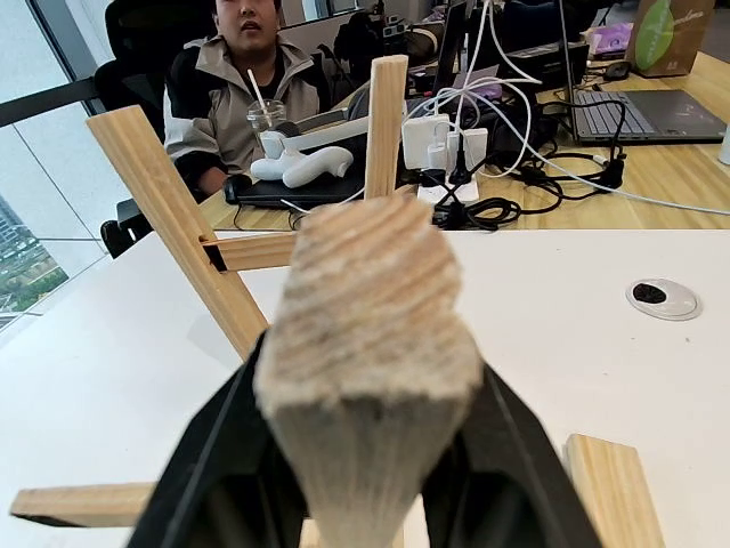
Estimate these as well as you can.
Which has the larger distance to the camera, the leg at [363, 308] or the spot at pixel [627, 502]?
spot at pixel [627, 502]
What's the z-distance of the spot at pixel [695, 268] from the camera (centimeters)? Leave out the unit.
34.2
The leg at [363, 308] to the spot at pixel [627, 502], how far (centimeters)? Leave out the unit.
22.6
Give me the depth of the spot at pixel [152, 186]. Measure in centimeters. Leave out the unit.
20.1
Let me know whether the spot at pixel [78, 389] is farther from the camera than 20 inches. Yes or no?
no
